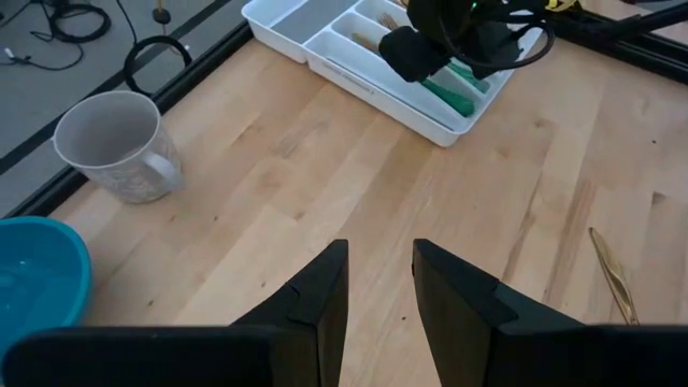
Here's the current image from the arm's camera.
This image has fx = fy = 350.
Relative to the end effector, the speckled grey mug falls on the left.
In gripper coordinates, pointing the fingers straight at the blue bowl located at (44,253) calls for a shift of 12.4 in left and 4.6 in down.
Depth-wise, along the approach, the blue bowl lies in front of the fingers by 8.2 in.
